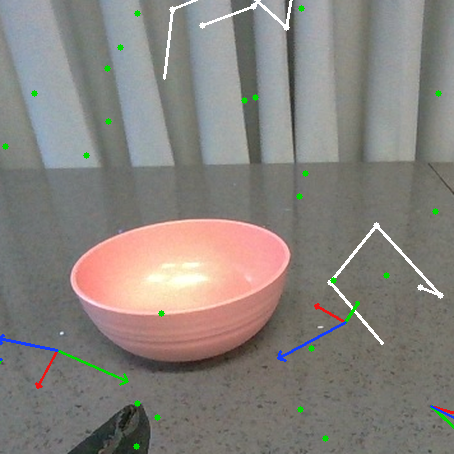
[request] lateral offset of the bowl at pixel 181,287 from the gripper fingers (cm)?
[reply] left by 9.8 cm
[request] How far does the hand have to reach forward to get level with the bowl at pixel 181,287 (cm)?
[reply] 26.4 cm
